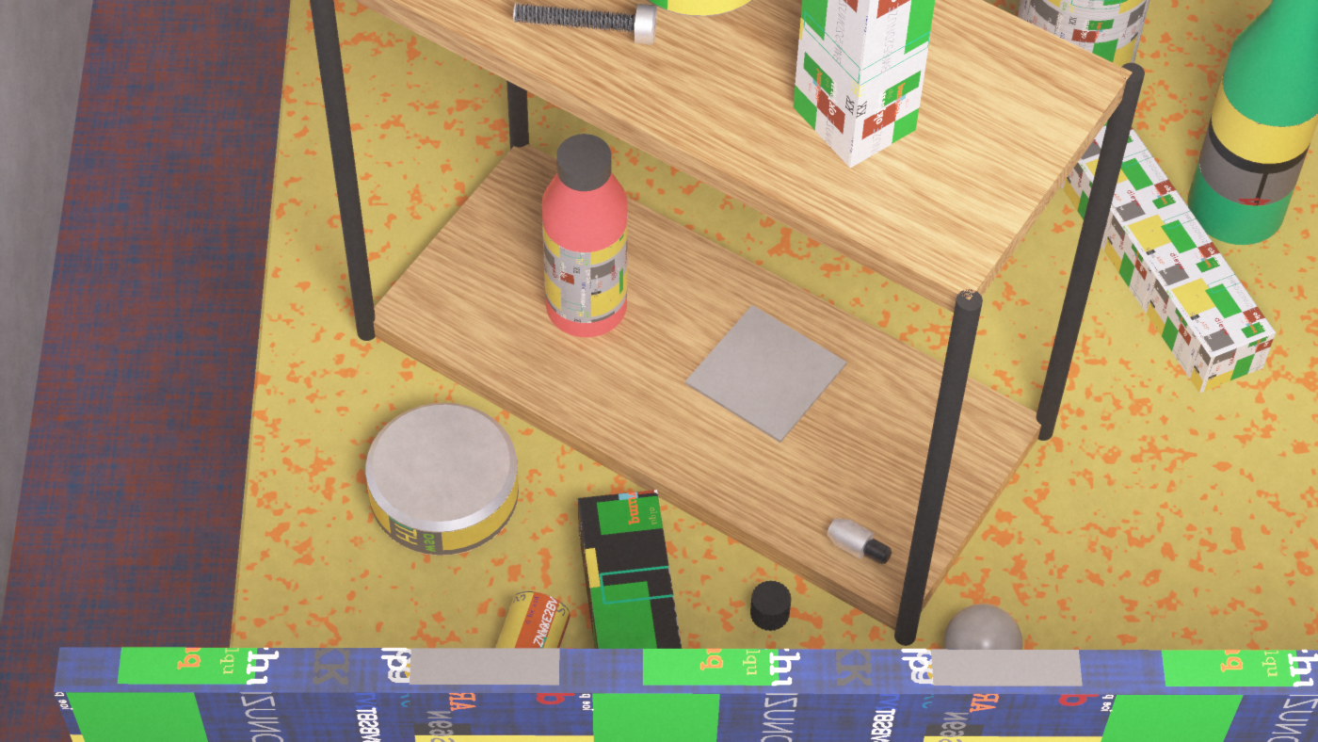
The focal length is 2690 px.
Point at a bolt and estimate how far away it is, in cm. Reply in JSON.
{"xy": [593, 19], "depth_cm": 129.1}
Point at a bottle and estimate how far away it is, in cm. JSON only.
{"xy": [585, 240], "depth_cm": 149.7}
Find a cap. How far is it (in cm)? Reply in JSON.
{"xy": [770, 605], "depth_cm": 147.8}
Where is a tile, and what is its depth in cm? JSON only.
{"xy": [765, 373], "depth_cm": 156.2}
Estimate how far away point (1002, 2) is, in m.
1.75
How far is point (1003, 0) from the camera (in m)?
1.75
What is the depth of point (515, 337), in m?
1.58
